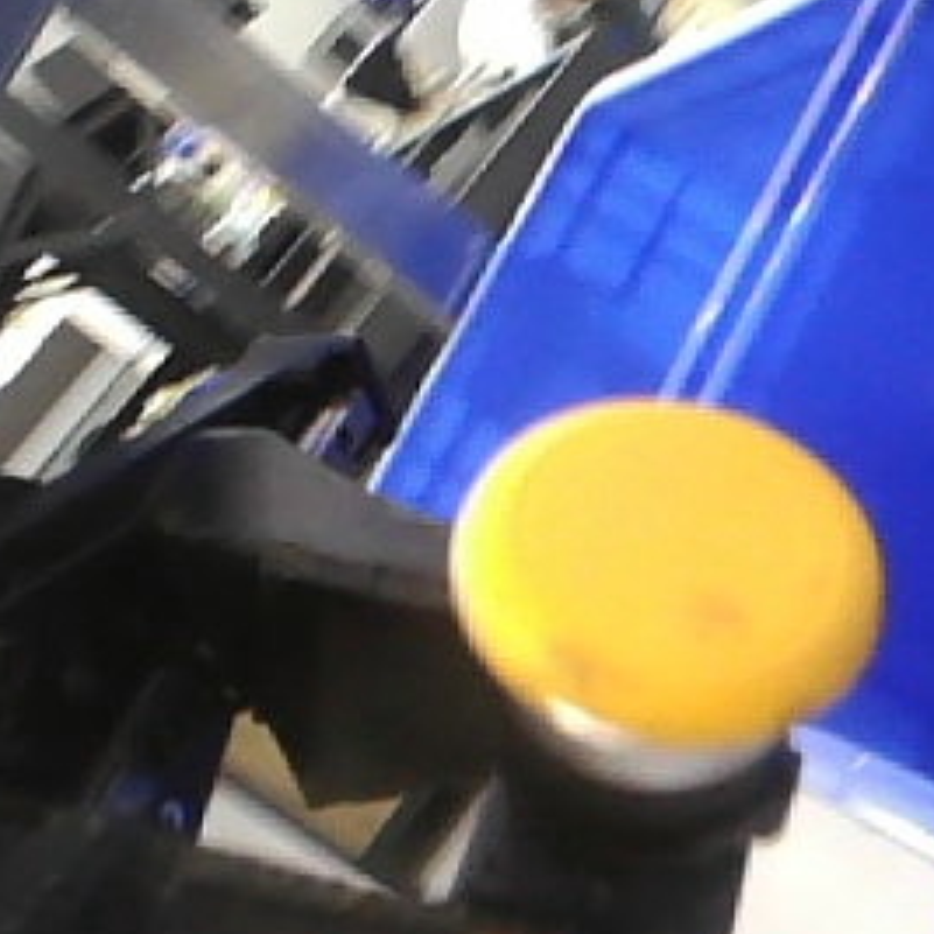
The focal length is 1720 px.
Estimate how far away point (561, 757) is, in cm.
15.3
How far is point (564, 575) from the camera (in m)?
0.143
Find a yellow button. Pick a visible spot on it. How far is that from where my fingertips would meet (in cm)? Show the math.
Where the fingertips would meet: at (673, 916), depth ~ 11.7 cm
Yellow button: at (666, 571), depth ~ 14.4 cm
Forward = object depth - fingertip depth = 14.4 - 11.7 = 2.7 cm
Right of the fingertips ~ 0.0 cm
Down from the fingertips ~ -2.1 cm
Total distance = sqrt(forward**2 + right**2 + down**2) = sqrt(2.7**2 + 0.0**2 + (-2.1)**2) = 3.4 cm
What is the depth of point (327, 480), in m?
0.214
